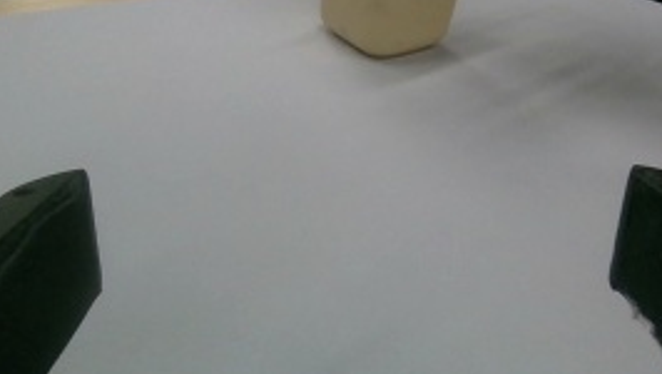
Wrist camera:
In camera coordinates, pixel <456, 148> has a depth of 317 mm.
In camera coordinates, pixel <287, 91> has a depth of 343 mm.
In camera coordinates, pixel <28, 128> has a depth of 280 mm.
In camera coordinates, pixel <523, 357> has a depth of 211 mm.
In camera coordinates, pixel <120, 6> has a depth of 415 mm.
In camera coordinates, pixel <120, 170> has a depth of 262 mm.
